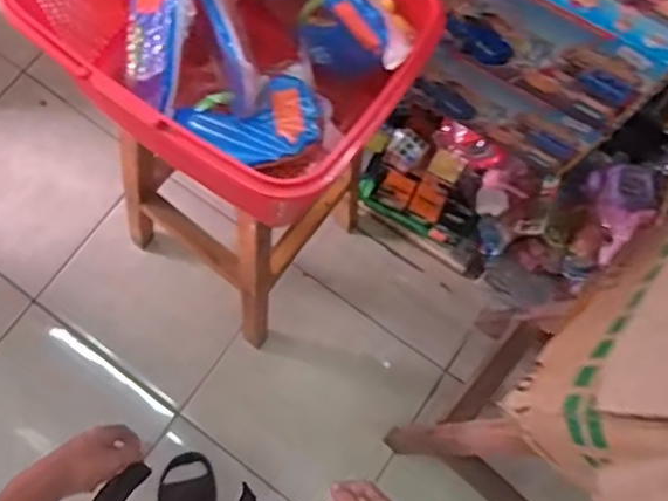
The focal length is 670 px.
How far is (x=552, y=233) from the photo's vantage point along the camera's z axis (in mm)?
1357

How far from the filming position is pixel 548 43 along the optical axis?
763 mm

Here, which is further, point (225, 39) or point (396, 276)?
point (396, 276)

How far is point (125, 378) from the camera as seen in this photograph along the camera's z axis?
134.3 cm

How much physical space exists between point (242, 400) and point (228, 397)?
0.031 metres

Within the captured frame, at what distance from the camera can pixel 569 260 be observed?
4.358 feet

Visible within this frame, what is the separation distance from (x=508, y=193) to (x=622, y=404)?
78.7cm

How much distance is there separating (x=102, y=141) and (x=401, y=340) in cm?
78.4

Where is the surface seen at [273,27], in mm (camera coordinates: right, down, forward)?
(-81, -291, 862)

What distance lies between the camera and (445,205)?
1.315 meters

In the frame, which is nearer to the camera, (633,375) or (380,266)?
(633,375)

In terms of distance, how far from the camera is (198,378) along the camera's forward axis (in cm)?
137.6

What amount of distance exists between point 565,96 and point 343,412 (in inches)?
34.43

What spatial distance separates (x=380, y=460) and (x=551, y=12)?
95.9 cm

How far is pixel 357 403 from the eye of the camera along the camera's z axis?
57.59 inches

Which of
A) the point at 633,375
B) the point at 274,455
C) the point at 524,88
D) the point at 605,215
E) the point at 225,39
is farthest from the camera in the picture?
the point at 274,455

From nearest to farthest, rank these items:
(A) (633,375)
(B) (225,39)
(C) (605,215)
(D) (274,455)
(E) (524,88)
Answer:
(A) (633,375)
(B) (225,39)
(E) (524,88)
(C) (605,215)
(D) (274,455)

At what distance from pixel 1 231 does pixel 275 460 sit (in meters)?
0.772

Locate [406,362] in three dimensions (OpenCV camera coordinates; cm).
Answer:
(14.7, 23.4, 146.0)

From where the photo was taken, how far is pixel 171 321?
1.364 metres

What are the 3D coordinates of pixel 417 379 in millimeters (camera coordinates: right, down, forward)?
(167, 267, 1447)

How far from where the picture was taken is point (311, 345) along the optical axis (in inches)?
58.33

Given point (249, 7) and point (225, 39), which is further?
point (249, 7)
